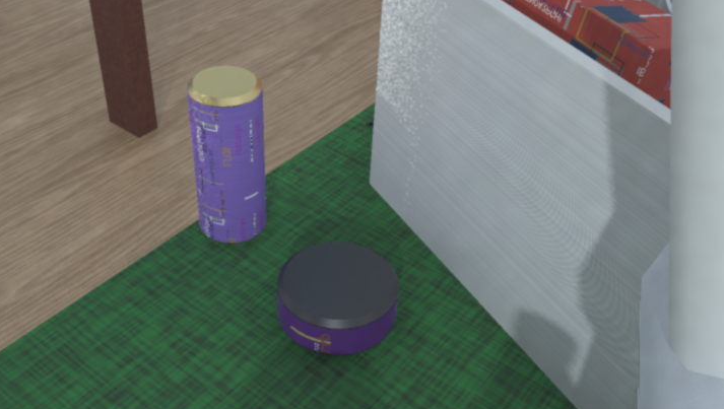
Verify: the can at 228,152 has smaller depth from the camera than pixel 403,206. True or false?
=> true
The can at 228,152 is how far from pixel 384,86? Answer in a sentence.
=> That's roughly 138 mm.
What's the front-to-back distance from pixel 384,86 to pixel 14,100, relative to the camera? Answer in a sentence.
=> It's 1428 mm deeper.
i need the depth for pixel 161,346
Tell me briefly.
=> Depth: 552 mm.
